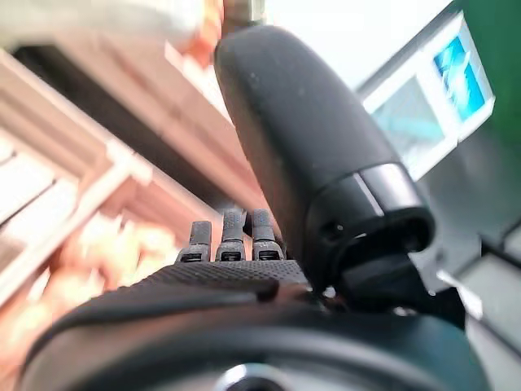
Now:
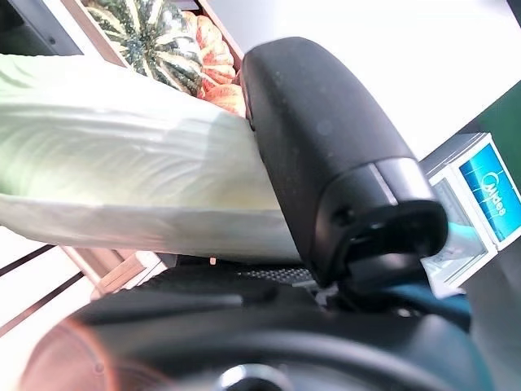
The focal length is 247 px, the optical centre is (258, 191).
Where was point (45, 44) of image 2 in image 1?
out of view
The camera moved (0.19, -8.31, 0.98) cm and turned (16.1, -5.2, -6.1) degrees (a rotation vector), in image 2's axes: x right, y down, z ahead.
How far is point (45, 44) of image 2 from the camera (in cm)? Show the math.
Same point in image 1: out of view, so can't triangulate
Depth ≈ 13.5 cm
